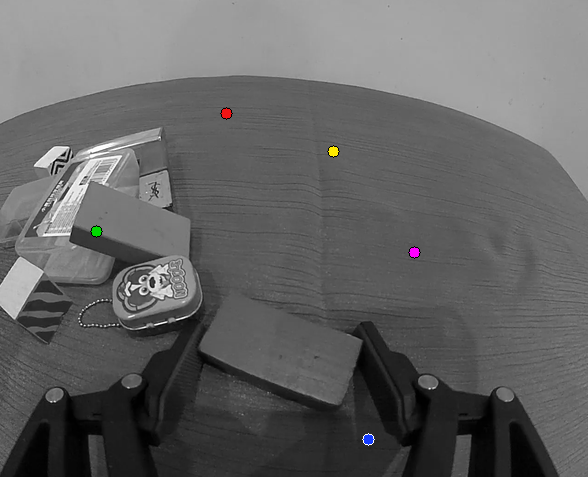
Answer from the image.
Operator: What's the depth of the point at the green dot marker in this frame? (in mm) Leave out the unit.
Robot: 102
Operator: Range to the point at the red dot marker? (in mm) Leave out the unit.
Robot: 258
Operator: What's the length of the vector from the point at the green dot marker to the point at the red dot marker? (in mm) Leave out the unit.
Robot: 198
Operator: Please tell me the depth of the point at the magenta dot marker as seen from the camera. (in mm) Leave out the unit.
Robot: 155
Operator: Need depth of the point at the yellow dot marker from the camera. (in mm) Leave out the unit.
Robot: 219
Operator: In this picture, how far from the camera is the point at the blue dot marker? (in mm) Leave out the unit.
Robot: 90
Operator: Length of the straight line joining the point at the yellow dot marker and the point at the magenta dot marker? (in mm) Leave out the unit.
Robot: 107
